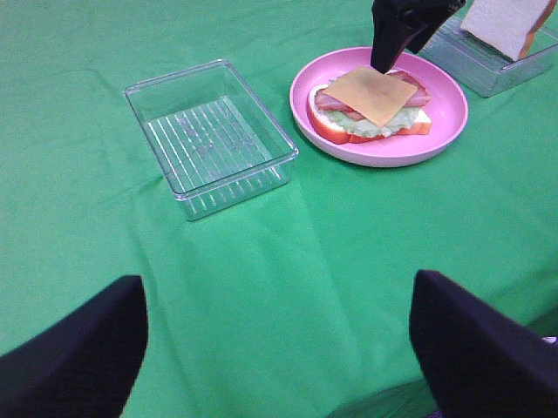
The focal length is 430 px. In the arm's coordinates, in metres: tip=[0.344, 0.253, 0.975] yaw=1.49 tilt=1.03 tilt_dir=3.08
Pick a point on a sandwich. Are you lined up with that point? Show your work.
Sandwich: pixel (369, 104)
Where the gripper would land if it went straight down: below the picture
Error right in the picture: about 0.107 m
Error up in the picture: about 0.337 m
Picture right, in the arm's axes = (cos(yaw), sin(yaw)) = (cos(1.49), sin(1.49)) = (0.081, 0.997)
Picture up, in the arm's axes = (-sin(yaw), cos(yaw)) = (-0.997, 0.081)
Move = error right * picture right + error up * picture up = 0.107 * (0.081, 0.997) + 0.337 * (-0.997, 0.081) = (-0.327, 0.134) m
Goal = tip + move = (0.344, 0.253) + (-0.327, 0.134) = (0.017, 0.387) m
Distance to move = sqrt((-0.327)^2 + 0.134^2) = 0.353 m
Lined up (within 0.02 m)? 0.353 >= 0.02, so no
